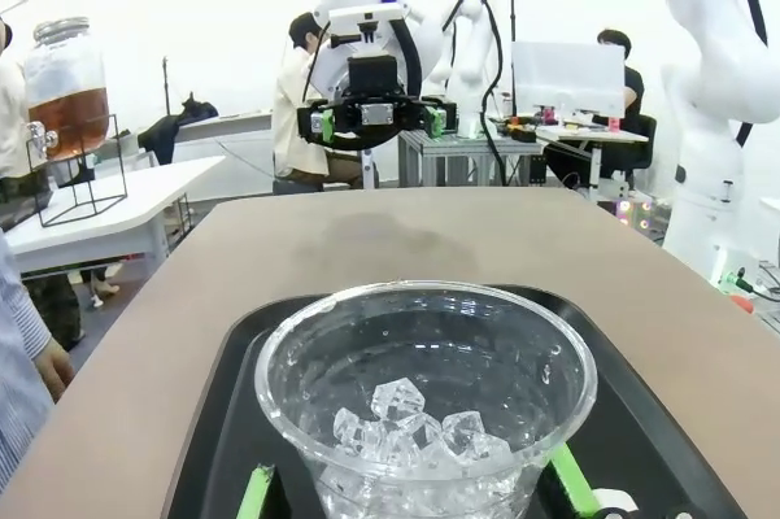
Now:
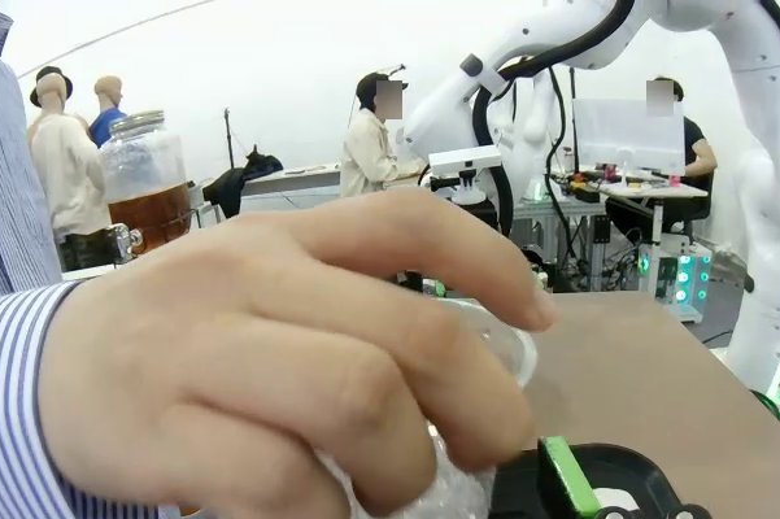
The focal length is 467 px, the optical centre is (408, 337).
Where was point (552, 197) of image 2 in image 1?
[487, 135]
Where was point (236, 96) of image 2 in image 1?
[174, 44]
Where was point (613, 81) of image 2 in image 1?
[557, 33]
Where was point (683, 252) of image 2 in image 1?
[622, 196]
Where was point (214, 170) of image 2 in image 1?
[150, 119]
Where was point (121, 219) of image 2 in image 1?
[38, 120]
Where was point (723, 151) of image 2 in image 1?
[667, 105]
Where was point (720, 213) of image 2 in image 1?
[663, 169]
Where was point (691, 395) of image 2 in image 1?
[617, 259]
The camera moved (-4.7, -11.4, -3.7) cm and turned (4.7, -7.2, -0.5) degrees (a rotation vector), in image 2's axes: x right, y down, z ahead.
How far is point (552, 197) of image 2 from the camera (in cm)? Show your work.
Match in image 1: (487, 135)
Lens distortion: too large to triangulate
Estimated depth ≈ 214.4 cm
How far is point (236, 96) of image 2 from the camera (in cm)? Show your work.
Match in image 1: (174, 44)
Lens distortion: too large to triangulate
Estimated depth ≈ 327.0 cm
